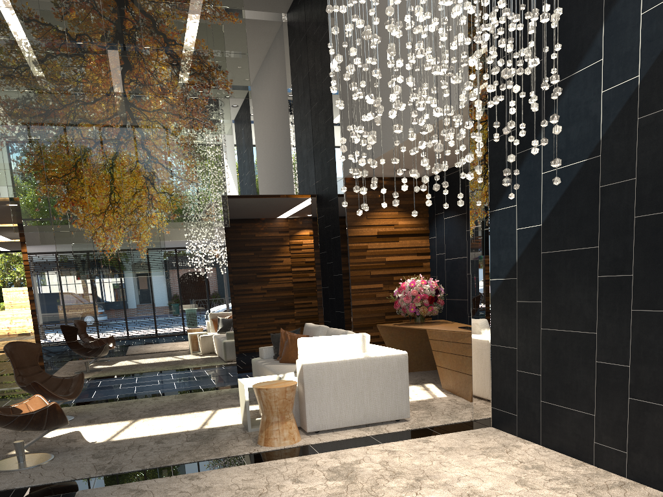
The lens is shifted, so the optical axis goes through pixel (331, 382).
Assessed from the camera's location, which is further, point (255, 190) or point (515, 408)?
point (255, 190)

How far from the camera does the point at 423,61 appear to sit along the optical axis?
5.42m

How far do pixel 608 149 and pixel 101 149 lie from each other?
6.21 meters

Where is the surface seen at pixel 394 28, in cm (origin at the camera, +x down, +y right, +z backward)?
(-180, 32, -283)

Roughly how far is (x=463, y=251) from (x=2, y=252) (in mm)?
13879

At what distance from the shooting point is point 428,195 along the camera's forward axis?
3724 millimetres

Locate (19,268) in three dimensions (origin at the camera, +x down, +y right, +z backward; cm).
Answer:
(-326, -888, -1590)

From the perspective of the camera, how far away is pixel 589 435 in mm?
3854

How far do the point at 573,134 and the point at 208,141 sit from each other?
5347 millimetres

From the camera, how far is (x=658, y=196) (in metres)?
3.14

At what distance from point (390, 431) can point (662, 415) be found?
2.27 meters

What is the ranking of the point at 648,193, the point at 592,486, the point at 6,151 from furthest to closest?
the point at 6,151
the point at 592,486
the point at 648,193

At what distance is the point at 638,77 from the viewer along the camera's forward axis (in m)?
3.18

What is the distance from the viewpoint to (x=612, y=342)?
357cm

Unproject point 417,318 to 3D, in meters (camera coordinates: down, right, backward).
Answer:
(-0.87, 1.16, -7.49)

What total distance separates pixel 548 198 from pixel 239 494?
299 centimetres

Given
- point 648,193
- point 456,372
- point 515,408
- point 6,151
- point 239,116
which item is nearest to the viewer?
point 648,193

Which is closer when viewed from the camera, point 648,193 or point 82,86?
point 648,193

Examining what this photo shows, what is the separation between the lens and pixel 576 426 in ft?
13.0

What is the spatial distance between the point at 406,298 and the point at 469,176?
440 cm

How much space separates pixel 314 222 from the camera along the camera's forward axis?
9.31 m

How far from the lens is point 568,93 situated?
12.1 feet

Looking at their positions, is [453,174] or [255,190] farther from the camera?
[255,190]
